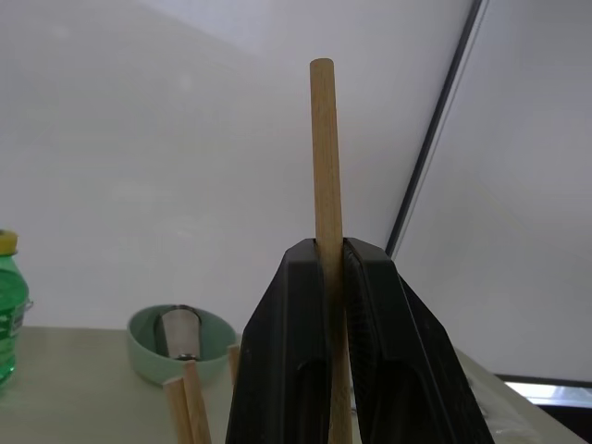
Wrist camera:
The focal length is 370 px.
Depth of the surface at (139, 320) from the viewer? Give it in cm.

48.5 centimetres

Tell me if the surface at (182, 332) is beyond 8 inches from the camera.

yes

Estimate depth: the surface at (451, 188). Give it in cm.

81.5 centimetres

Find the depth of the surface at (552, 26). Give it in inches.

30.0 inches

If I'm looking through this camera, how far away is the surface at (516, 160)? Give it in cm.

82.1 centimetres

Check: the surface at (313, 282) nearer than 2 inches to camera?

no

